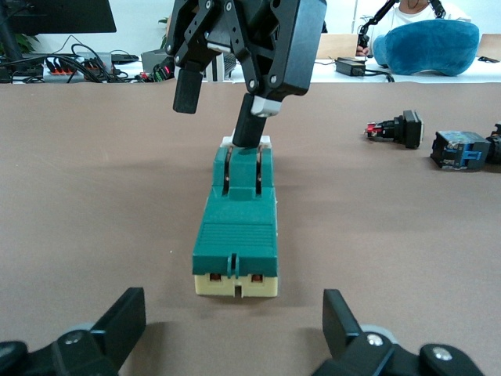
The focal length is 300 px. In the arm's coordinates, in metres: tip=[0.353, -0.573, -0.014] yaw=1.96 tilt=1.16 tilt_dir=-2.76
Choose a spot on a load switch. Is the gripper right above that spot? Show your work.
Load switch: pixel (236, 228)
Spot straight below the gripper: (233, 306)
Gap right in the picture ≈ 0.001 m
Gap up in the picture ≈ 0.022 m
Picture right, in the arm's axes = (cos(yaw), sin(yaw)) = (cos(1.96), sin(1.96)) = (-0.379, 0.925)
Picture up, in the arm's axes = (-sin(yaw), cos(yaw)) = (-0.925, -0.379)
Move = gap right × picture right + gap up × picture up = 0.001 × (-0.379, 0.925) + 0.022 × (-0.925, -0.379) = (-0.021, -0.007) m
New position = tip + move = (0.353, -0.573) + (-0.021, -0.007) = (0.332, -0.580) m
Distance to move = √((-0.021)² + (-0.007)²) = 0.022 m
Lined up (within 0.02 m)? 0.022 ≥ 0.02, so no
